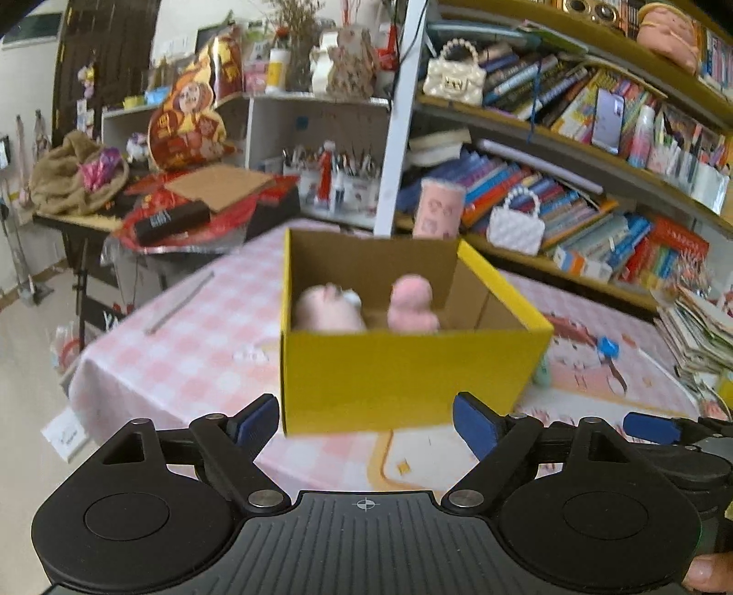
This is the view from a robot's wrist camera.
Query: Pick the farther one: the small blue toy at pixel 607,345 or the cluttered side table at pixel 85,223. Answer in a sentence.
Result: It's the cluttered side table.
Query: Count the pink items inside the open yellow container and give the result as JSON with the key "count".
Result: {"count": 2}
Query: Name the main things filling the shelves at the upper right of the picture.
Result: books
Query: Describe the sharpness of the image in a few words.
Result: slightly soft, with blurry fine detail
